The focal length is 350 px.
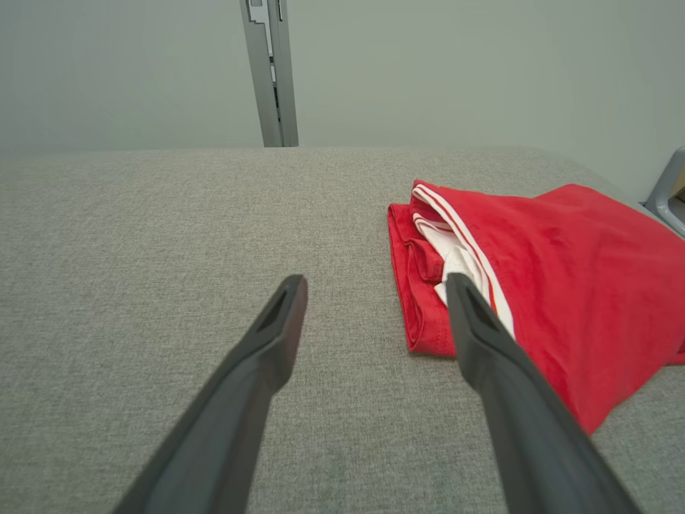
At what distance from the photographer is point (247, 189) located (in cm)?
32.5

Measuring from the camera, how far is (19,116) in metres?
0.620

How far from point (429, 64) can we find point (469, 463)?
651 millimetres

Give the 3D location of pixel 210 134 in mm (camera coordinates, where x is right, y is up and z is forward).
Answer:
(-251, 233, 680)

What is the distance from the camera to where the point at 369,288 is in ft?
0.755

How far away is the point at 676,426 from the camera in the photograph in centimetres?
16.8

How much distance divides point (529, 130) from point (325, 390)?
0.737 metres

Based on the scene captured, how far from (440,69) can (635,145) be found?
49.9 cm

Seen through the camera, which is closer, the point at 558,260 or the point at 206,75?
the point at 558,260

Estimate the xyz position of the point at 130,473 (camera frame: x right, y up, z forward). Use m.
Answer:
(-0.092, -0.094, 0.154)

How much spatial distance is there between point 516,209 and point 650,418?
158 mm

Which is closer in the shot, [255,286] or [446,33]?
[255,286]

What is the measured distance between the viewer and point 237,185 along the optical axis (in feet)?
1.087

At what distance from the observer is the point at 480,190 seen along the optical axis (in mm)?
339

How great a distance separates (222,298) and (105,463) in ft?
0.318

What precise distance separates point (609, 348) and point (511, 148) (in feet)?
1.067

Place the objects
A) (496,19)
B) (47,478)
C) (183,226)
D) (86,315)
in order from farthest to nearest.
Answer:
(496,19), (183,226), (86,315), (47,478)

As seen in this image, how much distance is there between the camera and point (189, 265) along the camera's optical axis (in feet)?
0.800

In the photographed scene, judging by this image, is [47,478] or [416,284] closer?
[47,478]

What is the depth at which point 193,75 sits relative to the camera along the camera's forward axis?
0.613 meters

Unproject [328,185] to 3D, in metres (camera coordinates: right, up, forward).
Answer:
(-0.013, 0.068, 0.335)

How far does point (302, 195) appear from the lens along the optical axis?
32.0cm

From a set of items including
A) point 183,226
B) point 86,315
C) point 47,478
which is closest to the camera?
point 47,478
